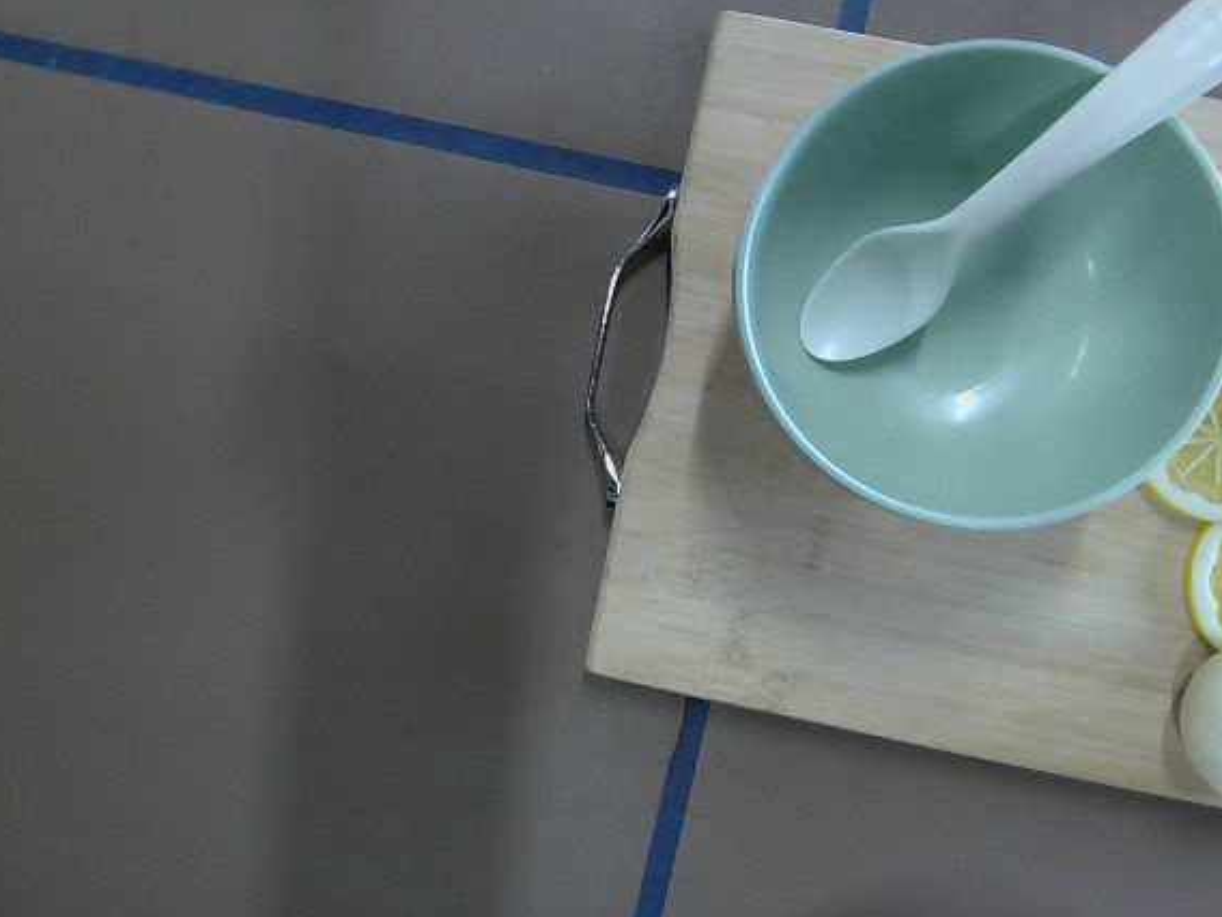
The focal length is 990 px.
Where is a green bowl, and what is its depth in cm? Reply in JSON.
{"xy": [1072, 360], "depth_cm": 31.5}
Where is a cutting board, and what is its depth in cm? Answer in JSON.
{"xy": [762, 590], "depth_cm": 35.4}
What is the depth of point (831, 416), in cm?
31.4
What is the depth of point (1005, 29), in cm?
35.5
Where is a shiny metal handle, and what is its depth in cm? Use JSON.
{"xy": [657, 235], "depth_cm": 36.1}
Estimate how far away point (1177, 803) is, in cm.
35.7
